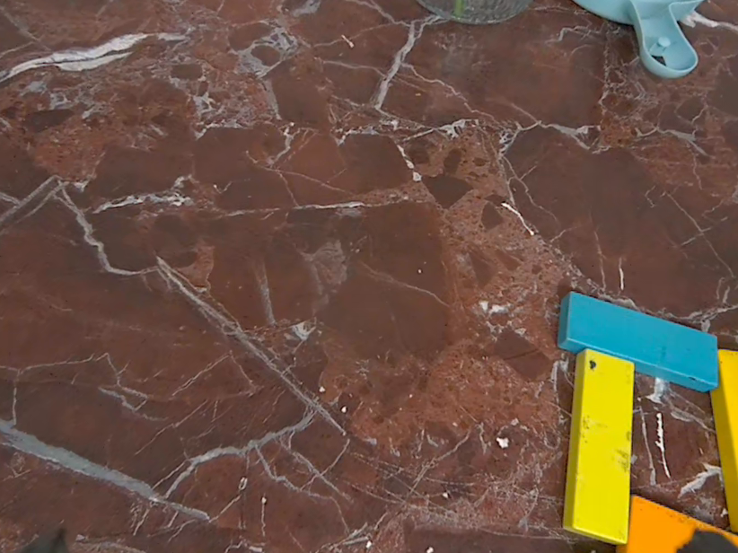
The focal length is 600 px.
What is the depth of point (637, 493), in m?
0.33
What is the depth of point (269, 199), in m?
0.37
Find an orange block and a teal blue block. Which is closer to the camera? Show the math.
Orange block: pixel (663, 531), depth ≈ 30.5 cm
Teal blue block: pixel (670, 351), depth ≈ 34.8 cm
Comparison: 30.5 < 34.8
Closer: orange block
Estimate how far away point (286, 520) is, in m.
0.30
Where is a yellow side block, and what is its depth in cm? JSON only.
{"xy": [598, 470], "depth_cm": 31.3}
